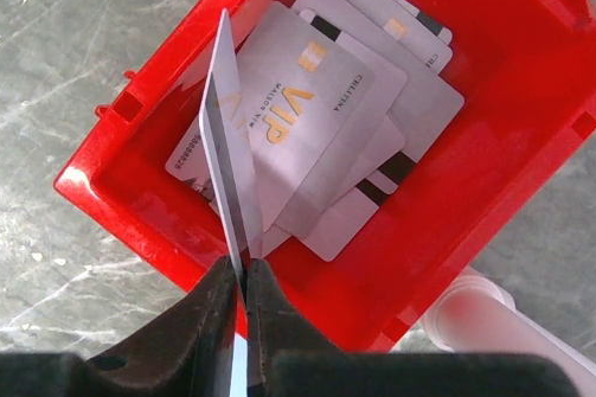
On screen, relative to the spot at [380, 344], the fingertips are higher.
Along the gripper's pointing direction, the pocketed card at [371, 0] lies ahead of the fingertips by 12 cm.
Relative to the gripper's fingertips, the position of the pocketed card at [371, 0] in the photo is higher.
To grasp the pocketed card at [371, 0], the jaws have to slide right.
